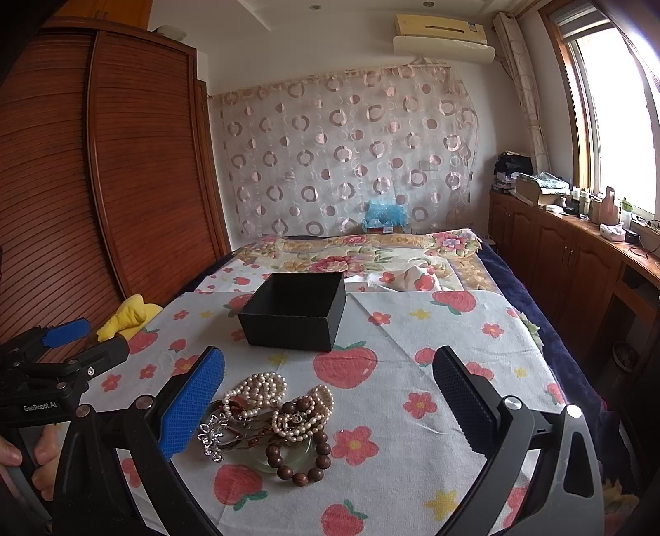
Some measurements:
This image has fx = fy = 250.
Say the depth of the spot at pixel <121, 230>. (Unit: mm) Somewhere near 738 millimeters.
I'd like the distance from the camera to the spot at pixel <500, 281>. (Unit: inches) Approximately 35.9 inches.
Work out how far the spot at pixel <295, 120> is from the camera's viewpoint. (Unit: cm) Close to 186.0 centimeters.
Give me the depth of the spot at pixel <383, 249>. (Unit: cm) I'd estimate 136.2 centimeters.
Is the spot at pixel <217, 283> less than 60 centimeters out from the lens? no
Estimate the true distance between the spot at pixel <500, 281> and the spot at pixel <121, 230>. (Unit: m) My estimate is 1.568 meters.
